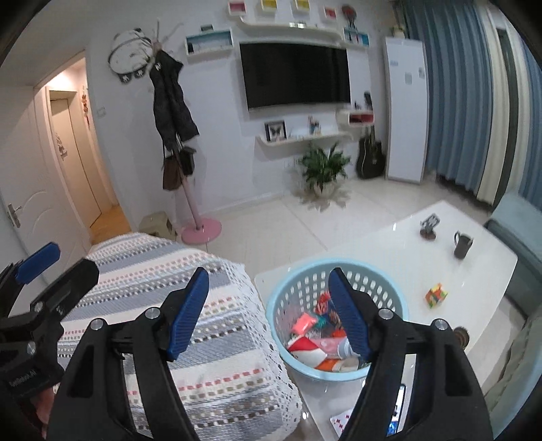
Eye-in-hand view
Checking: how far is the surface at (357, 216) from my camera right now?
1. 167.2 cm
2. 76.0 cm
1. 167.2 cm
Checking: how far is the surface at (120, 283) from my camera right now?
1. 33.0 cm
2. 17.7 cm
1. 33.0 cm
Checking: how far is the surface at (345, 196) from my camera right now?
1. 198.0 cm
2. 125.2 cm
1. 198.0 cm
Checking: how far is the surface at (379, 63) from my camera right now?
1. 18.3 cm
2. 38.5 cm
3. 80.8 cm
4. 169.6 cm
4. 169.6 cm
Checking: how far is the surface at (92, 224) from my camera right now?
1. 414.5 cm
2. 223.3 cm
2. 223.3 cm
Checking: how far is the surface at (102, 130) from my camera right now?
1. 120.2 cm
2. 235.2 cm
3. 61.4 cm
1. 120.2 cm
